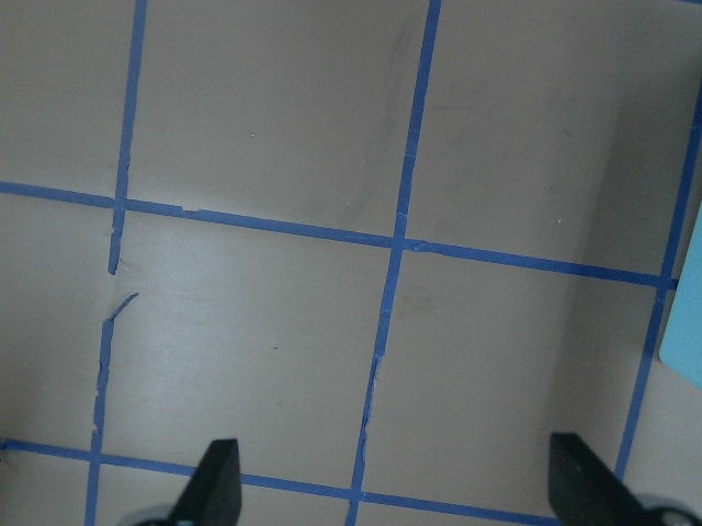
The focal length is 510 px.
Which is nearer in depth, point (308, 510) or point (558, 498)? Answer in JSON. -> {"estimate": "point (558, 498)"}
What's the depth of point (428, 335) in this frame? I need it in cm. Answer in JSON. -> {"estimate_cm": 46.1}
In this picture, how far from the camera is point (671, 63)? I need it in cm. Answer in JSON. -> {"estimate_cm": 43.0}
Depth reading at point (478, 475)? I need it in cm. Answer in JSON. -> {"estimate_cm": 47.8}
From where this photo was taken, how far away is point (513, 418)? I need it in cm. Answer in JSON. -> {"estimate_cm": 47.0}
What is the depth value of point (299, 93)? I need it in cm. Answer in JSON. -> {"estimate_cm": 43.6}
